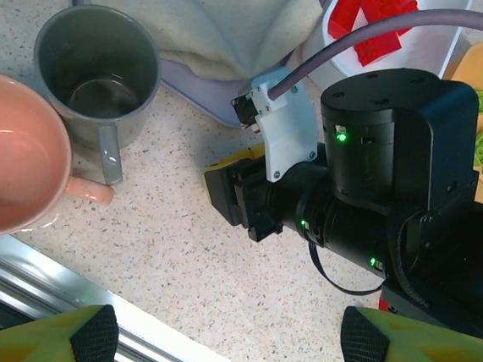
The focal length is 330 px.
1. Is it wrong to say the pink mug at (0, 153) isn't to the left of the upright grey mug at (99, 72)?
Yes
2. Treating the picture as a map oriented with south at the top, which is further south: the pink mug at (0, 153) or the upright grey mug at (99, 72)?
The upright grey mug
3. If a tool must reach the upright grey mug at (99, 72) from the side facing the pink mug at (0, 153), is that right or left, from the camera's view?
Left
4. Which of the pink mug at (0, 153) or the upright grey mug at (99, 72) survives longer if the picture is cropped downward from its top?
The pink mug
